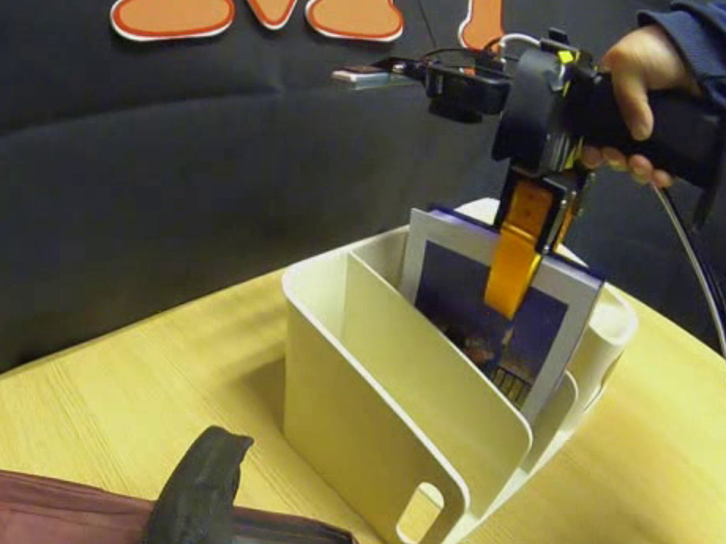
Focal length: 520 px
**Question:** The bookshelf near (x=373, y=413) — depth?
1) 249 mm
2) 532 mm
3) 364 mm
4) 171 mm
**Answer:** 3)

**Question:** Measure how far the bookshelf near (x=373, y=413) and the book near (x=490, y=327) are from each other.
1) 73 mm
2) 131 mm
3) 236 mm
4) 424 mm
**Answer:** 2)

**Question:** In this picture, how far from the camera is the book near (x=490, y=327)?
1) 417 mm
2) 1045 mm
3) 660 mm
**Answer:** 1)

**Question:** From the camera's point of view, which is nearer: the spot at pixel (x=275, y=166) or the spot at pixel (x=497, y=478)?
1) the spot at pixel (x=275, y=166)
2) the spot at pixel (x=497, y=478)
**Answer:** 2)

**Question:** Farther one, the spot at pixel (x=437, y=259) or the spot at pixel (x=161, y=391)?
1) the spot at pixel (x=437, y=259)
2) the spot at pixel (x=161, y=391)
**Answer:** 2)

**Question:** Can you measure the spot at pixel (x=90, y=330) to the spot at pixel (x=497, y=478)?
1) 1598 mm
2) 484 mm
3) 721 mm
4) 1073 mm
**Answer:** 2)

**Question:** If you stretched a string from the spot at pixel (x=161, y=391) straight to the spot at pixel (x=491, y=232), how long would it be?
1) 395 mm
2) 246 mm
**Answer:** 1)

